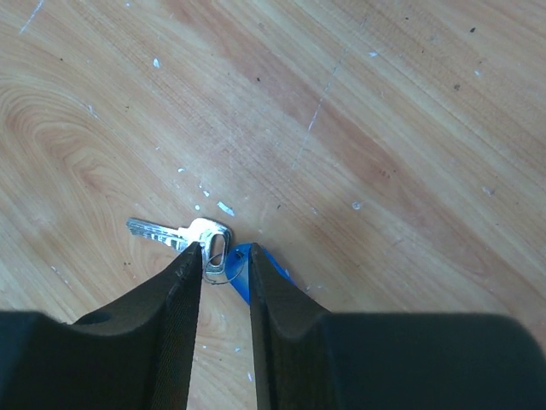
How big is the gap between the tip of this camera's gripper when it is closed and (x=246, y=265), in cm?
1.3

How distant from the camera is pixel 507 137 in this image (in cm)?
13.3

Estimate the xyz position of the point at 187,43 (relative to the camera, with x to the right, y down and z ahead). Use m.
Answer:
(-0.036, -0.068, 0.151)

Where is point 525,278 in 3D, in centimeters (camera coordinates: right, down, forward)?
(9.0, 2.6, 13.9)

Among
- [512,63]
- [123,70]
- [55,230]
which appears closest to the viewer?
[512,63]

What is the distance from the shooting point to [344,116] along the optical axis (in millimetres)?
143

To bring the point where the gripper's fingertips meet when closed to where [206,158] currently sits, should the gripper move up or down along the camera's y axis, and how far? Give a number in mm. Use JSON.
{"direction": "up", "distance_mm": 39}

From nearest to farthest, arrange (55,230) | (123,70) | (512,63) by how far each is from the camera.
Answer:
(512,63) → (123,70) → (55,230)

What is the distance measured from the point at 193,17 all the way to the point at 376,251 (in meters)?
0.121

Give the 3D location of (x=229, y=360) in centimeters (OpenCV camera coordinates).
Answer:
(-2.1, 7.3, 17.0)

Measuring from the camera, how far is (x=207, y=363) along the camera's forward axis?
0.568ft

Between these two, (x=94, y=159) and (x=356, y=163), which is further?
(x=94, y=159)

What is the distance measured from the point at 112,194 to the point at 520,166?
0.166m

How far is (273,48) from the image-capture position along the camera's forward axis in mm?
144

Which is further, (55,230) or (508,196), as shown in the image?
(55,230)

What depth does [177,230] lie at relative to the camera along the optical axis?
6.49 inches

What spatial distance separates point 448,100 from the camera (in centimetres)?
13.5

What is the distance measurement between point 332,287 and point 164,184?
3.38 inches

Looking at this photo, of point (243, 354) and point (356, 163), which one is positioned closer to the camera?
point (356, 163)

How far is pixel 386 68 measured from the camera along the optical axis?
0.137 meters

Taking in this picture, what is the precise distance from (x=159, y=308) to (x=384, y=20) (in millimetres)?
123

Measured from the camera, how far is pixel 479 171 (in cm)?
13.7

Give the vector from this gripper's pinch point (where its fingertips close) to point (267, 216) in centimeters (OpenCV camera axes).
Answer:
(1.7, -1.4, 0.8)

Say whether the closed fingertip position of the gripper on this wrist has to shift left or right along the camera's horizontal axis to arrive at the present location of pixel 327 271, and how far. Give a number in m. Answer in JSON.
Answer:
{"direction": "right", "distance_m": 0.042}

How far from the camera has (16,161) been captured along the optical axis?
0.179 m

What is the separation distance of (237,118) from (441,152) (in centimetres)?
7.8

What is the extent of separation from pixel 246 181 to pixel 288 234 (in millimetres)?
28
